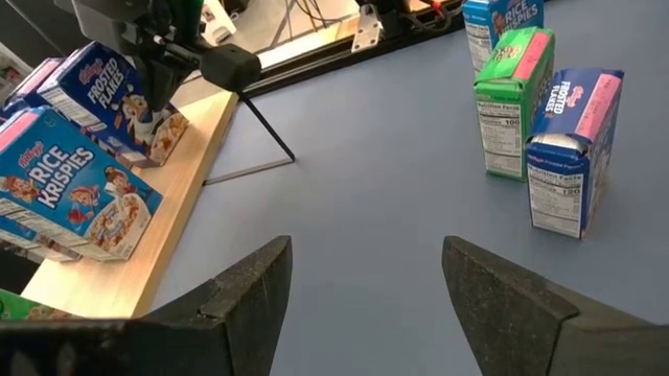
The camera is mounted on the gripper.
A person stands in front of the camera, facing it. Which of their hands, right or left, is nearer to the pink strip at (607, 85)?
left

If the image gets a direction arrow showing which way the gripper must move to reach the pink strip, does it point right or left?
right

